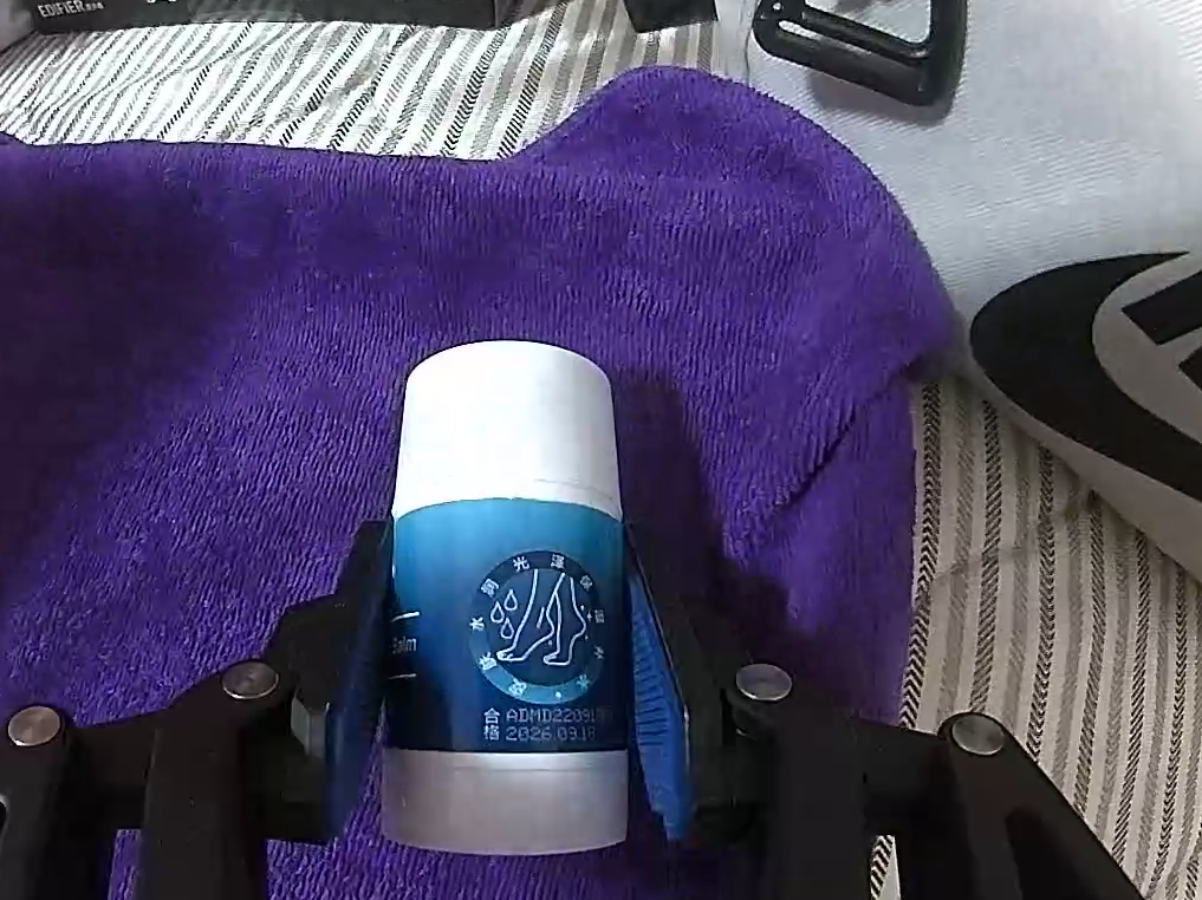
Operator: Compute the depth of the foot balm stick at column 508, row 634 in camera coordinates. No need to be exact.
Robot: 9 cm
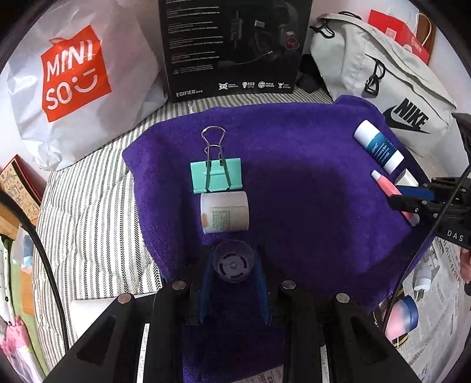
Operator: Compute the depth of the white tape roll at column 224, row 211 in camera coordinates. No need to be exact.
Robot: 12 cm
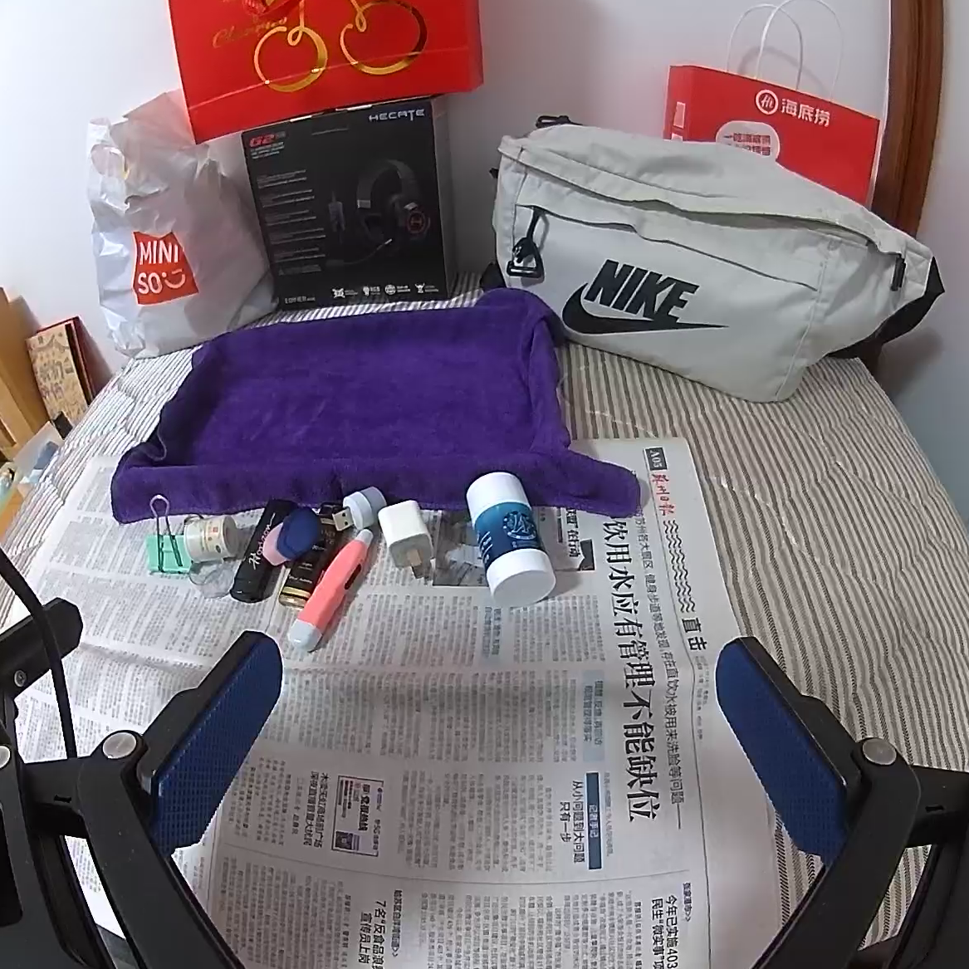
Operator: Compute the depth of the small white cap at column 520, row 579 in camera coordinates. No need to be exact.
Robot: 27 cm
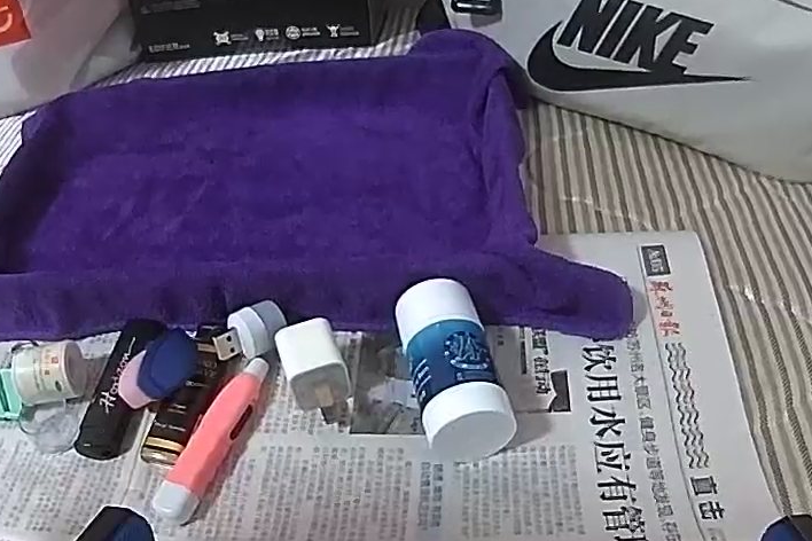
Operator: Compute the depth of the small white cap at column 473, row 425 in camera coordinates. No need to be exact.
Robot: 27 cm
